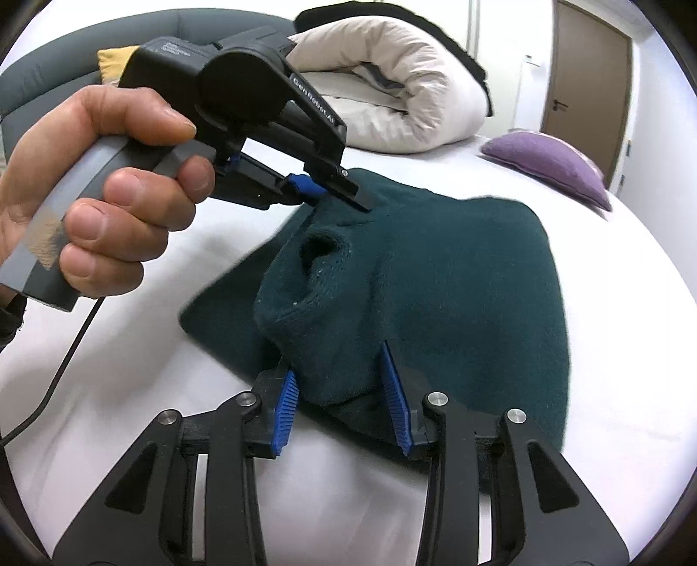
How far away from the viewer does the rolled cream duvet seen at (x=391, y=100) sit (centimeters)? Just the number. 56.7
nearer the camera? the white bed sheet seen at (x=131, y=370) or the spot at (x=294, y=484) spot at (x=294, y=484)
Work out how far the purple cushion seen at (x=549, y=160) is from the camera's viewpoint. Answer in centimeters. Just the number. 53.6
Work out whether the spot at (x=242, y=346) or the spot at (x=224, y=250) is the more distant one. spot at (x=224, y=250)
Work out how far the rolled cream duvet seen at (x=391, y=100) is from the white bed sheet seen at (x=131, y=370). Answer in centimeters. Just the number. 72.1
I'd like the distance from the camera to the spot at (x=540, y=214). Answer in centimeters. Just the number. 41.1
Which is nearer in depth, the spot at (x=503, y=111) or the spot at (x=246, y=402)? spot at (x=246, y=402)
